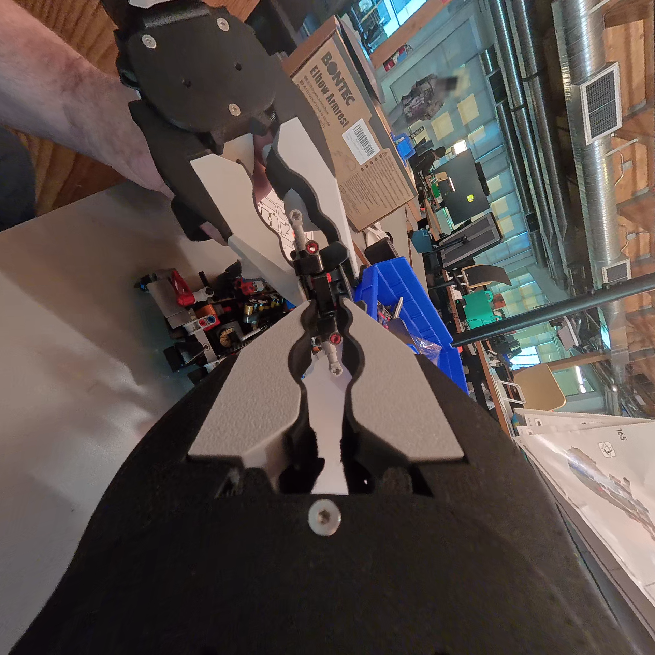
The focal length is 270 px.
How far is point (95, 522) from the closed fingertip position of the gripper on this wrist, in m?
0.121

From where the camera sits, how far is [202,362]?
0.623ft

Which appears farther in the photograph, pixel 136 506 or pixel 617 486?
pixel 617 486

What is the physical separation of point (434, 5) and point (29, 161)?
495.6 cm

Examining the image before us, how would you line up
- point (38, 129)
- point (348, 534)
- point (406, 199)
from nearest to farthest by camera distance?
point (348, 534)
point (38, 129)
point (406, 199)

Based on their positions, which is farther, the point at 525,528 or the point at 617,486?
the point at 617,486

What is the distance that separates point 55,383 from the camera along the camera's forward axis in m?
0.145

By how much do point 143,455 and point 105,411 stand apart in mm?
129

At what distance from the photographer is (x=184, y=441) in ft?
0.216

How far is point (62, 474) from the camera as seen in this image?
0.136m

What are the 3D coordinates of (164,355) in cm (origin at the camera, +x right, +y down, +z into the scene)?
(-10.6, 1.9, 17.9)

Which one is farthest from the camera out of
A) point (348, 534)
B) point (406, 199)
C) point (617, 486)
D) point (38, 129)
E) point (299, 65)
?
point (406, 199)

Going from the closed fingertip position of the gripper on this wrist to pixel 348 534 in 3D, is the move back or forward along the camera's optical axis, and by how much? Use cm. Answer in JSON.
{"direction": "back", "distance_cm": 10.5}

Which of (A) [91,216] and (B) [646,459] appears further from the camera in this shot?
(B) [646,459]

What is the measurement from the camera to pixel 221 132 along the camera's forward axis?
5.74 inches

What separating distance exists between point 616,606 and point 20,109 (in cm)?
55.4

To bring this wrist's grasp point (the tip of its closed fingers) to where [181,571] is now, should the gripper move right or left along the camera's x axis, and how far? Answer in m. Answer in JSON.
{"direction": "left", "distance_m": 0.023}

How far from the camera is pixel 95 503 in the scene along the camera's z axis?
0.141 m

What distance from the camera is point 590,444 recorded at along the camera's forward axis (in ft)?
1.070

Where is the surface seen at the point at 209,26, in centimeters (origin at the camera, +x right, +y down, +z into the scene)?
(-6.0, -15.2, 13.9)

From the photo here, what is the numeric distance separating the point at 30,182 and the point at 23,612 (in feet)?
1.503

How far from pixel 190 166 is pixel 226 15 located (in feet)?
0.270

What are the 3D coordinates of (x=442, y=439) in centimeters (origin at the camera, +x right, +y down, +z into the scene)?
(2.8, 2.7, 6.7)

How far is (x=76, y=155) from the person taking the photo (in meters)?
0.466

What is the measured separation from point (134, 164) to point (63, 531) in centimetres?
19.9

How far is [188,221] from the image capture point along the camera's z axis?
0.544 feet

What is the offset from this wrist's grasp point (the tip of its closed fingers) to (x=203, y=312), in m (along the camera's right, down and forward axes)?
(-0.090, 0.004, 0.046)
